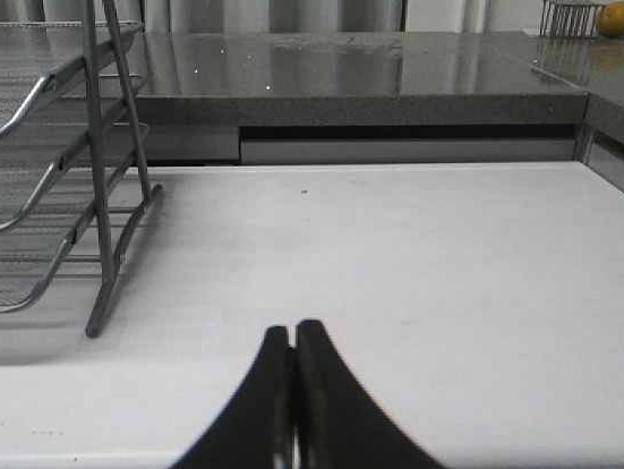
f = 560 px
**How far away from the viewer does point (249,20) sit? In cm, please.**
124.1 centimeters

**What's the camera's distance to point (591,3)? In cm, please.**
120.4 centimeters

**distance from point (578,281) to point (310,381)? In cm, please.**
48.5 centimeters

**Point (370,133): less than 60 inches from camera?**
yep

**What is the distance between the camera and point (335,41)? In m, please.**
1.129 meters

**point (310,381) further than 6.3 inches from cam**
nope

